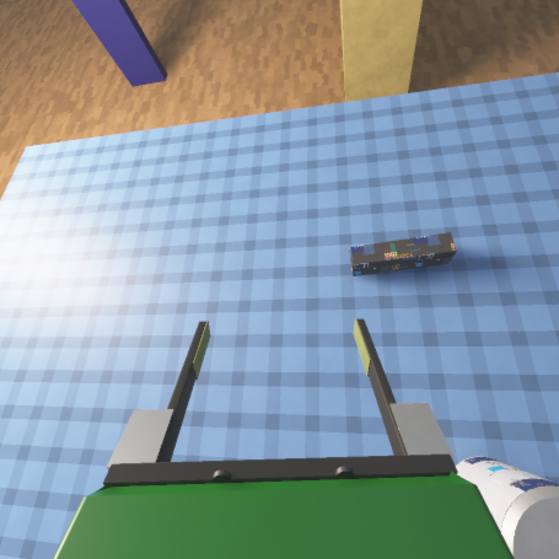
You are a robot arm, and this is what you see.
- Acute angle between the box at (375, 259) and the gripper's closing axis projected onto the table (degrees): 3°
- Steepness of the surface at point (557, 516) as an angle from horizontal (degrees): 0°
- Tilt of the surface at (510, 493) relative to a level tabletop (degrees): 90°
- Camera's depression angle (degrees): 65°
